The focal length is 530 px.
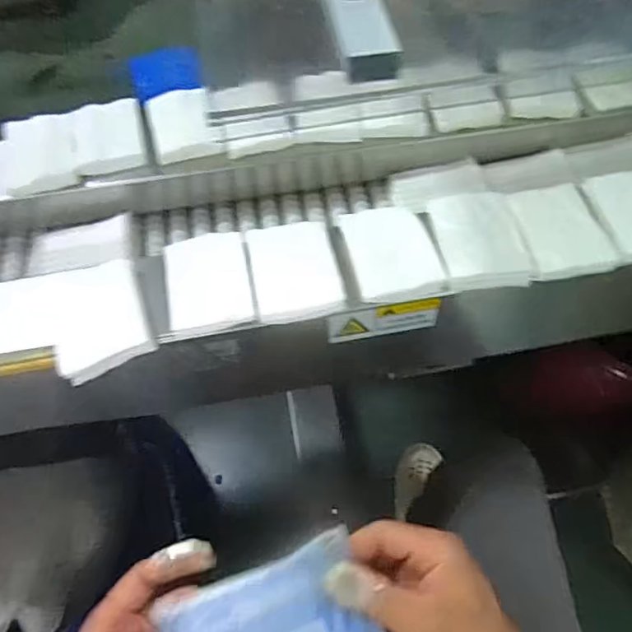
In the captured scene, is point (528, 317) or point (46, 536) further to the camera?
point (528, 317)

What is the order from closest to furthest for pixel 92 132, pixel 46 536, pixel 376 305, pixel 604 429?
pixel 376 305, pixel 92 132, pixel 46 536, pixel 604 429

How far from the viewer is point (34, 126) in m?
0.586

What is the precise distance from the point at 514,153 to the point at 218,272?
1.241 feet

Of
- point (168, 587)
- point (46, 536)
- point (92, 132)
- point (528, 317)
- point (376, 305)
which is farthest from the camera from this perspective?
point (528, 317)

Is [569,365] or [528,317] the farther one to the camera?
[569,365]

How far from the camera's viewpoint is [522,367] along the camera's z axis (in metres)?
1.318

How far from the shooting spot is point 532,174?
59.1cm

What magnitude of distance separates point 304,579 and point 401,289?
24.7 cm

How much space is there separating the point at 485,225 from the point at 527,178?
0.455 feet

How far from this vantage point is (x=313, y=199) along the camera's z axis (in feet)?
2.091

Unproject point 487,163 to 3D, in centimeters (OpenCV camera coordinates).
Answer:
(20.1, -17.9, 62.2)

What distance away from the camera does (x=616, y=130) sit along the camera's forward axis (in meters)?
0.624

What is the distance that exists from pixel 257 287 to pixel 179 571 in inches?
9.18

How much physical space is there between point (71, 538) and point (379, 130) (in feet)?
2.294

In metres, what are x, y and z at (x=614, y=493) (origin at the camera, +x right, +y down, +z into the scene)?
(0.603, 0.358, 1.074)

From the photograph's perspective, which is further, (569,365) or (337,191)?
(569,365)

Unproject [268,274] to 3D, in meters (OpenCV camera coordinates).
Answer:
(-0.043, -0.038, 0.482)

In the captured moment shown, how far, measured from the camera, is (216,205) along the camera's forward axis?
0.635 metres

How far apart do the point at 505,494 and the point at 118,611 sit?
1.497 feet

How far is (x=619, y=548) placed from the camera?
105.8 cm

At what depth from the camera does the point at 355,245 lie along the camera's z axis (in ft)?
1.630

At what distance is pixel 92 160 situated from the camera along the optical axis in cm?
57.8
